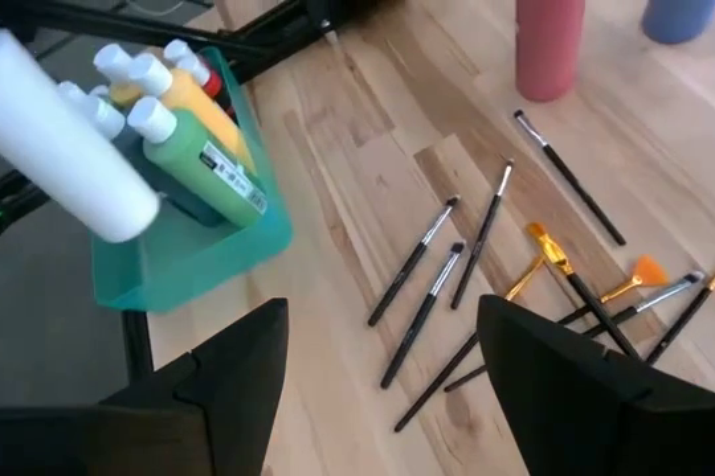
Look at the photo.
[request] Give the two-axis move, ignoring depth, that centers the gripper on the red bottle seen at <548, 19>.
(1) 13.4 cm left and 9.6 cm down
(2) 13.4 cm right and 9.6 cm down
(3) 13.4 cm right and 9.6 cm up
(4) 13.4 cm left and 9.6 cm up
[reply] 3
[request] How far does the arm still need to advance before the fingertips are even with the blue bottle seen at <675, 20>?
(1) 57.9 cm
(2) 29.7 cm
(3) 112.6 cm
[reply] 2
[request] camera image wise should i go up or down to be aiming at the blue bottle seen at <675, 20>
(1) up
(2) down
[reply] 1
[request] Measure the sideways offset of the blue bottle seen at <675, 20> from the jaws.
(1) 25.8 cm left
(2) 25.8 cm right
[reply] 2
